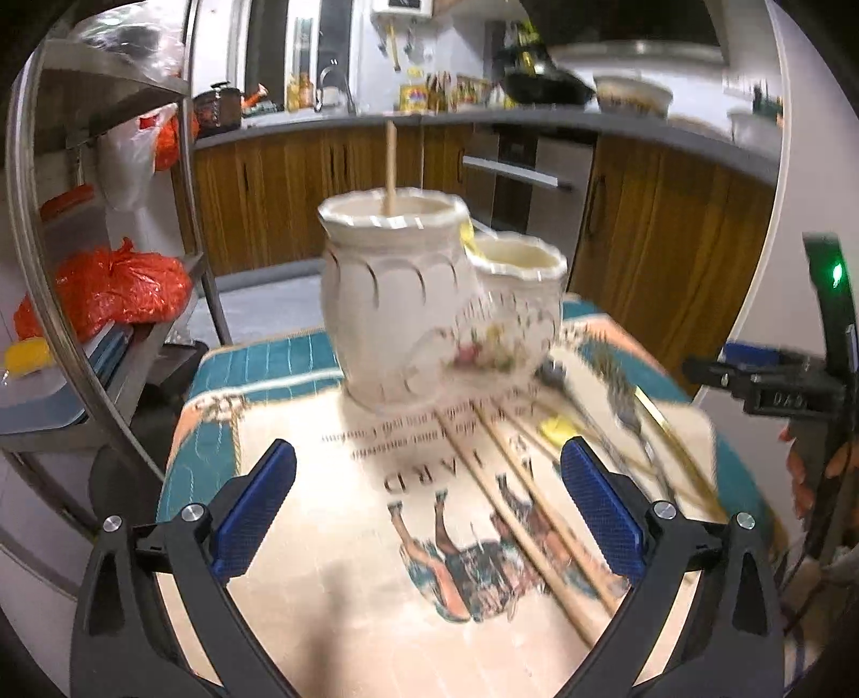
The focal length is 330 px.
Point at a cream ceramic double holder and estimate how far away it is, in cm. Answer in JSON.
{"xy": [416, 313], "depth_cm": 17.0}
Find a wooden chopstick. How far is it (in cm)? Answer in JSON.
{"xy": [562, 592], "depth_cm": 12.5}
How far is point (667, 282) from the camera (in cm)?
47.1
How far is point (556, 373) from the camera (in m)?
0.257
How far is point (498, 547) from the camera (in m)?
0.149
